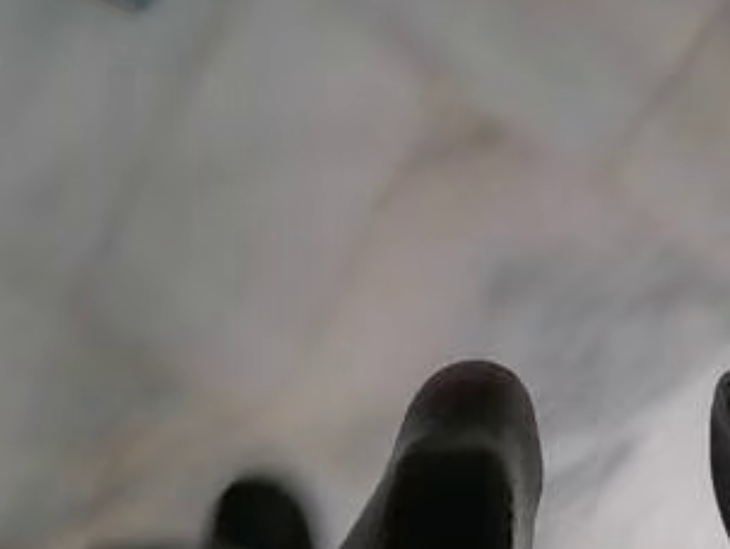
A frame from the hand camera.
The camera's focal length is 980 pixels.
The point at (160, 477) is at a depth of 0.659 m.
The depth of the point at (591, 359) is 0.643 m.
Measured from the camera, the point at (581, 429) is 0.638 m away.
